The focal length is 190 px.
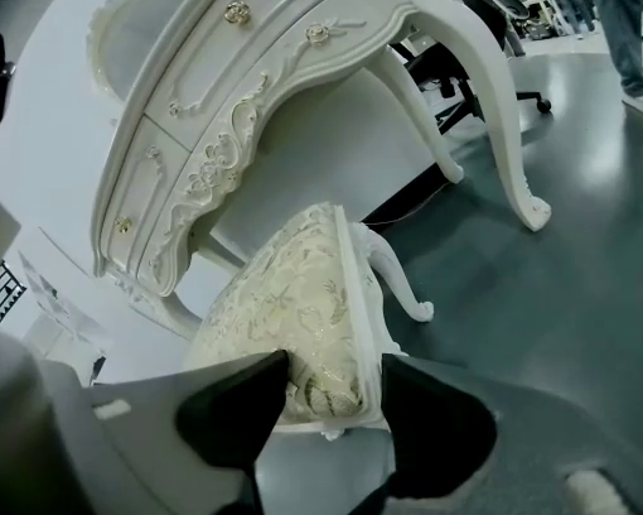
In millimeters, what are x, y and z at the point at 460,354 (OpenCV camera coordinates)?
(311, 217, 337)

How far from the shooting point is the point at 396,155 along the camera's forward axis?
2.124ft

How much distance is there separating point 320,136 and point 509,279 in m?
0.71

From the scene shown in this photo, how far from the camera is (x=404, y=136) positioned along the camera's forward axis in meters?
0.61

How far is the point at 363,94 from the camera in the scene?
0.52 metres

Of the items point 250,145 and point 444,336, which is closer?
point 250,145

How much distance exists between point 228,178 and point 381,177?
1.943 ft

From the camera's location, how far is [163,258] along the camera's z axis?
1.136 ft

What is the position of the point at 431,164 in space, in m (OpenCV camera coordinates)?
(0.439, -0.378, 0.657)

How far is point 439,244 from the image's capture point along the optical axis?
1.829 feet

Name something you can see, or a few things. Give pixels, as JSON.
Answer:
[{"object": "curved white stool legs", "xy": [399, 283]}]

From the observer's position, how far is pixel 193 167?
0.27 metres

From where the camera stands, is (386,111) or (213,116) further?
(386,111)

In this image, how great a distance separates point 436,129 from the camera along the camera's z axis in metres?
0.51

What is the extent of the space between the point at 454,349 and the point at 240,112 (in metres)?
0.61

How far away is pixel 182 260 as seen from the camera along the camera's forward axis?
0.38 m

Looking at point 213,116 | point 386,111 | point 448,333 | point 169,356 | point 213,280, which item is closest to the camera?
point 213,116

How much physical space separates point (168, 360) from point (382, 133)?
1.88 metres
